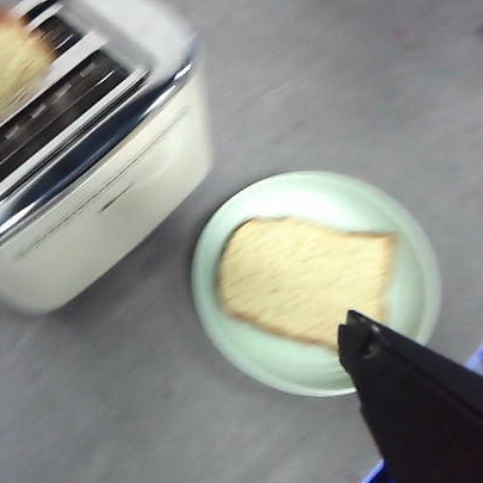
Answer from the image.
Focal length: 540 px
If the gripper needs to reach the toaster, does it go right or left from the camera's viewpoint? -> Left.
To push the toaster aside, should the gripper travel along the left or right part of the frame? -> Left.
